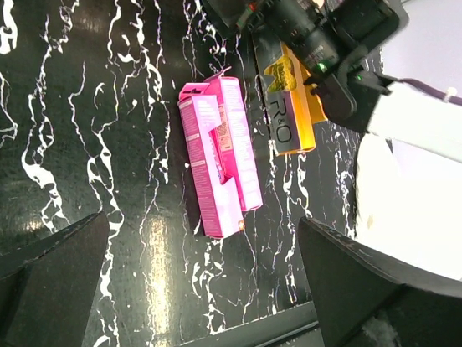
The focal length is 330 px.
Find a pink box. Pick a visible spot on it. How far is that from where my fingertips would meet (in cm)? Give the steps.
Where the fingertips would meet: at (204, 223), depth: about 14.9 cm
Pink box: at (218, 194), depth: about 36.0 cm
Ahead = object depth - fingertip depth = 36.0 - 14.9 = 21.1 cm
Right of the fingertips: about 1.2 cm
Down from the fingertips: about -0.4 cm
Total distance = sqrt(ahead^2 + right^2 + down^2) = sqrt(21.1^2 + 1.2^2 + (-0.4)^2) = 21.1 cm
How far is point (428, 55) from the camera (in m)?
0.787
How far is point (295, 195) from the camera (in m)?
0.511
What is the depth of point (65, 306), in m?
0.103
